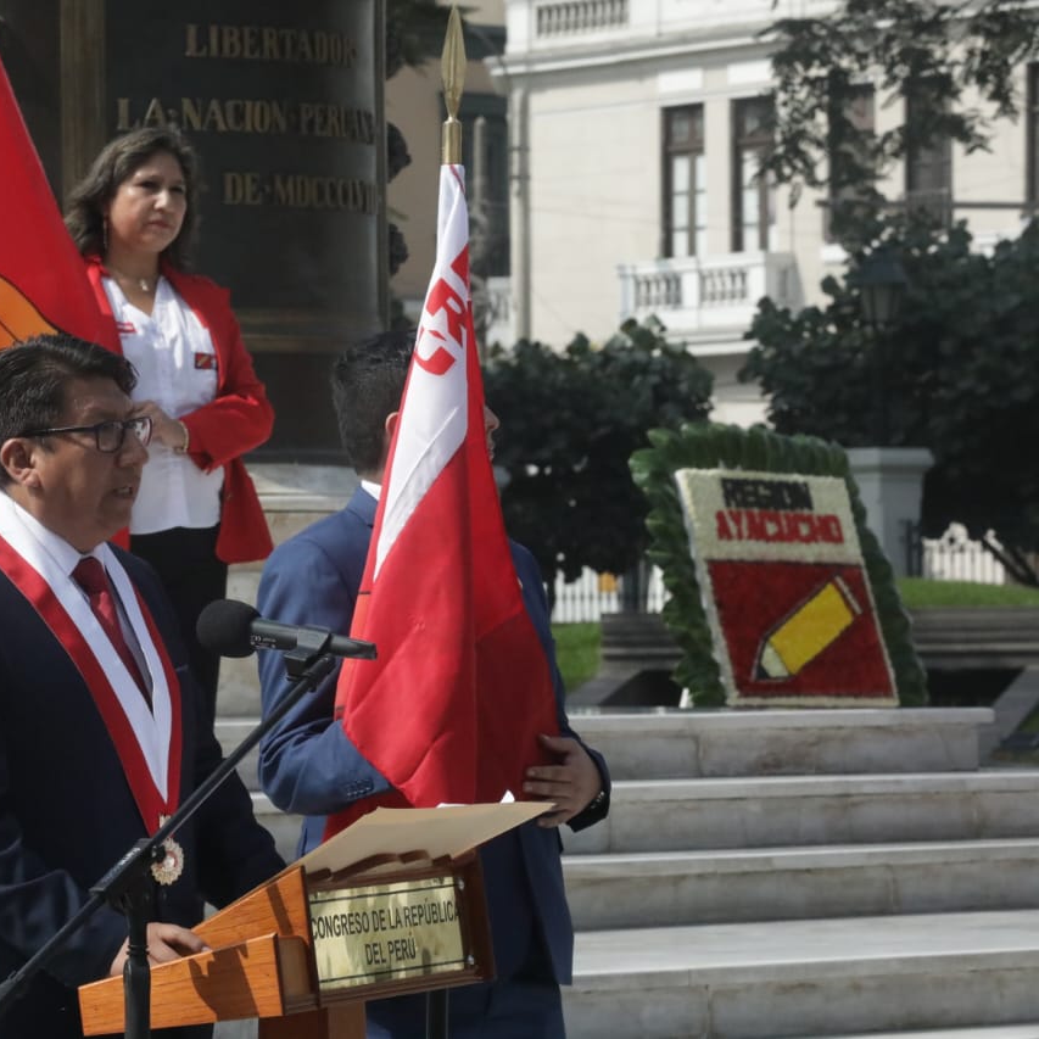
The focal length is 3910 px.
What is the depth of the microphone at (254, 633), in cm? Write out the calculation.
Edge pixels: (200, 642), (372, 644)
True span across the line of sight ≈ 23.8 cm
Span in the image = sqrt((372 - 200)^2 + (644 - 642)^2) = 172 px
Distance from the camera = focal length * true span / span in the image = 3910 * 23.8 / 172 = 541.0 cm
